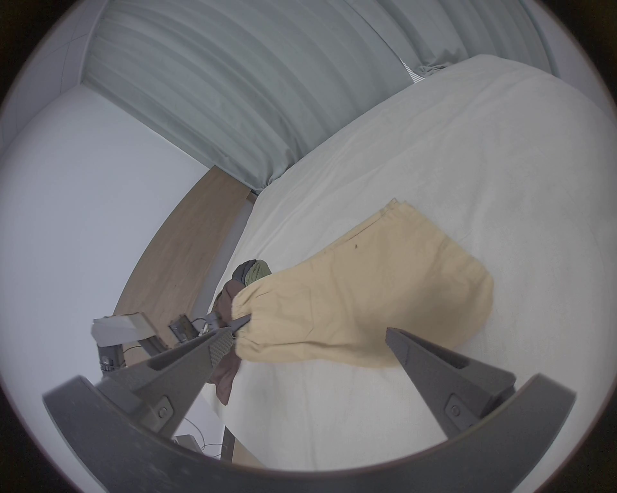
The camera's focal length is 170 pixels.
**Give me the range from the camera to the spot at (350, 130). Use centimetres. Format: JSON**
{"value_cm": 77.7}

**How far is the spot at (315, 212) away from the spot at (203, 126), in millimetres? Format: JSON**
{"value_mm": 1188}

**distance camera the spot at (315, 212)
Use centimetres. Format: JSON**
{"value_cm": 55.1}

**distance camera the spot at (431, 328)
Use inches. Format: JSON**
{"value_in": 6.9}

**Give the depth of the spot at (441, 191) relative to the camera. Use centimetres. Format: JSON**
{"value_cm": 25.5}

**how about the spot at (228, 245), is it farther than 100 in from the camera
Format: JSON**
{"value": false}

